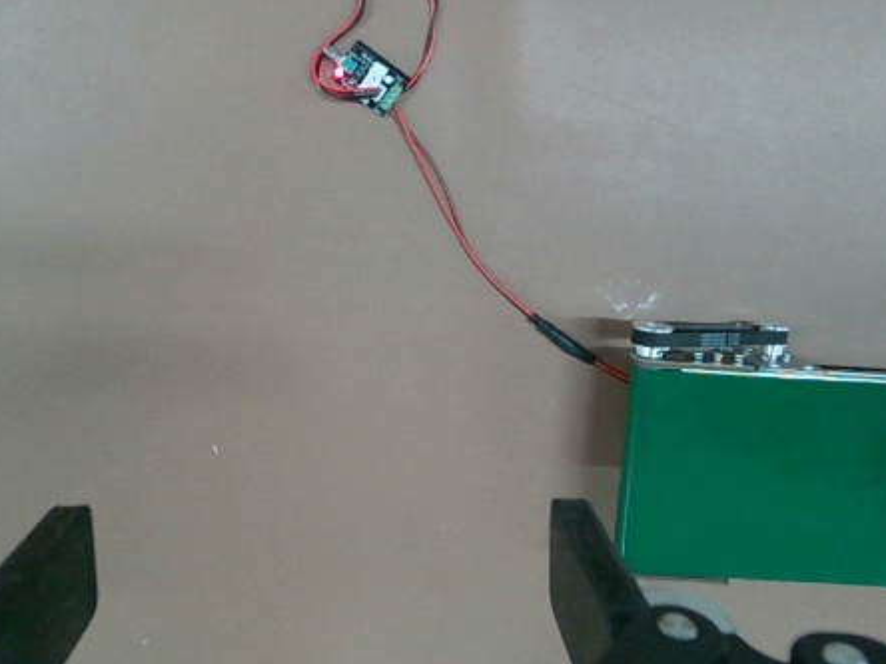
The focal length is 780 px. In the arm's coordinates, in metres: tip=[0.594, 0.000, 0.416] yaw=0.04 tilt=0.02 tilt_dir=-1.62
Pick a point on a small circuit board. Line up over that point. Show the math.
Small circuit board: pixel (366, 70)
Spot straight below the gripper: (363, 248)
Offset right in the picture ≈ 0.005 m
Offset up in the picture ≈ 0.133 m
Picture right, in the arm's axes = (cos(yaw), sin(yaw)) = (cos(0.04), sin(0.04)) = (0.999, 0.040)
Picture up, in the arm's axes = (-sin(yaw), cos(yaw)) = (-0.040, 0.999)
Move = offset right * picture right + offset up * picture up = 0.005 * (0.999, 0.040) + 0.133 * (-0.040, 0.999) = (0.000, 0.133) m
New position = tip + move = (0.594, 0.000) + (0.000, 0.133) = (0.594, 0.133) m
Distance to move = sqrt(0.000^2 + 0.133^2) = 0.133 m
Lined up already (within 0.02 m)? 0.133 >= 0.02, so no
